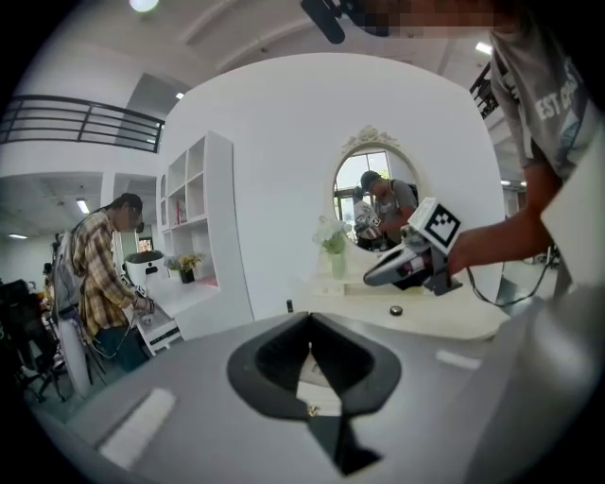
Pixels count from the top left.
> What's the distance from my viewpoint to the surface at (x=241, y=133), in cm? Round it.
93cm
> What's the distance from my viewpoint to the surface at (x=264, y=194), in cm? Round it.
92cm
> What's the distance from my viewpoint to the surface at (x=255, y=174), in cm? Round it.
93cm
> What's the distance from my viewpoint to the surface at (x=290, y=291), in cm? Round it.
95cm
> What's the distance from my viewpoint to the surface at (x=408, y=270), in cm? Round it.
22cm
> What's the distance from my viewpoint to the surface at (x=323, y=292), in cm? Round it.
69cm
